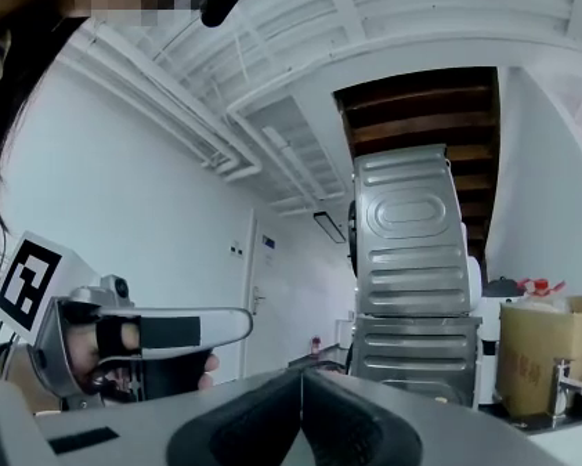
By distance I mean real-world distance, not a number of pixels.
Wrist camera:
Prompt: What is the Euclidean distance between the spot at pixel 152,177 and the spot at pixel 386,354? A rough figure will do.
Response: 6 ft

Prompt: Can you tell how far the spot at pixel 187,137 is from the camera? A rough figure will do.
Response: 6 ft

Prompt: What depth would a depth sensor at the camera report for the spot at pixel 264,202? A rough figure will do.
Response: 9 ft

Prompt: How far away does the spot at pixel 152,177 sit from the point where this was shot? A rough figure will do.
Response: 5 ft

Prompt: From the spot at pixel 187,137, how far is the spot at pixel 264,202? A rough figure will do.
Response: 4 ft

Prompt: I want to know how far the spot at pixel 487,351 is from the camera. A rough figure will do.
Response: 3 ft

Prompt: What is the true 3D distance from the spot at pixel 297,223 to the spot at pixel 487,351? A rough figure will do.
Response: 10 ft

Prompt: Which is the closer of the two, the spot at pixel 297,223 or the spot at pixel 347,284?
Response: the spot at pixel 297,223

